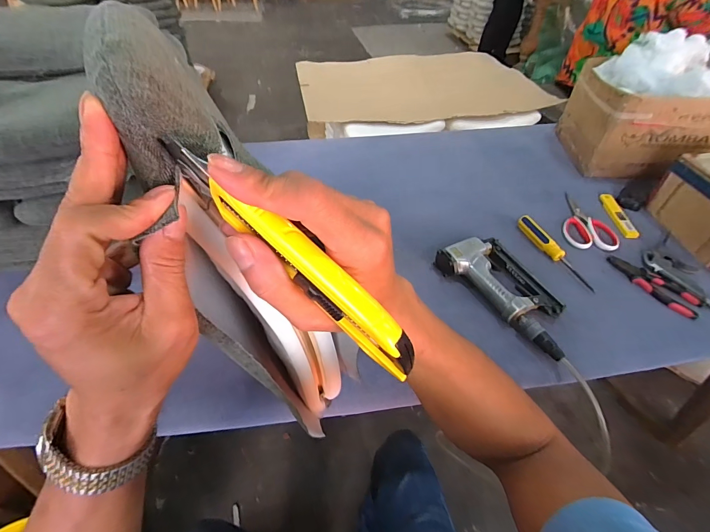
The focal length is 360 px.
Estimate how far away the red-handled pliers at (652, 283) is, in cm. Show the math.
Edges: (606, 258), (697, 313)
Actual span parallel to the image plane ≈ 19.1 cm
Span in pixels = √((697 − 606)² + (313 − 258)²) = 106 px
Distance from the camera = focal length × actual span ÷ span in pixels = 360 × 19.1 ÷ 106 = 64.9 cm
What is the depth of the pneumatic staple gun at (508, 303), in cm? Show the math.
Edges: (435, 256), (565, 356)
Actual span parallel to the image plane ≈ 28.4 cm
Span in pixels = √((565 − 435)² + (356 − 256)²) = 164 px
Distance from the camera = focal length × actual span ÷ span in pixels = 360 × 28.4 ÷ 164 = 62.3 cm
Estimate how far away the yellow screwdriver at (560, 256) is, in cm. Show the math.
Edges: (519, 217), (593, 292)
Actual span parallel to the image plane ≈ 20.2 cm
Span in pixels = √((593 − 519)² + (292 − 217)²) = 105 px
Distance from the camera = focal length × actual span ÷ span in pixels = 360 × 20.2 ÷ 105 = 69.3 cm
